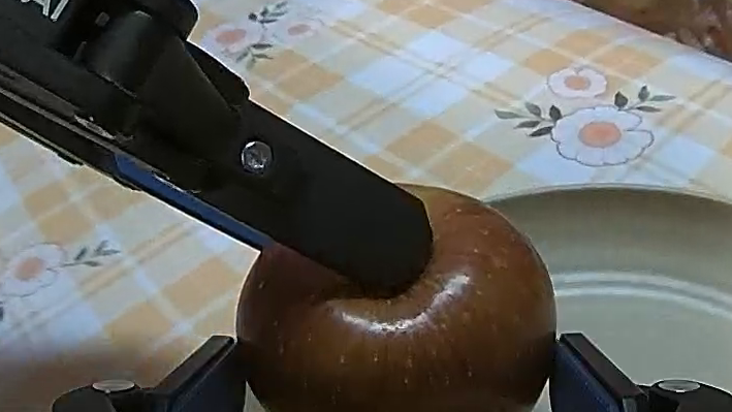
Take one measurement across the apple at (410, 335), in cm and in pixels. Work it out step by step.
True size ~ 5.4 cm
Edges: (260, 401), (548, 276)
Apparent size = sqrt((548 - 260)**2 + (401 - 276)**2) = 314 px
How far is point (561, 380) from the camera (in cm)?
12.4
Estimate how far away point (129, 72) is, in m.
0.089
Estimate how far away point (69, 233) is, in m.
0.294
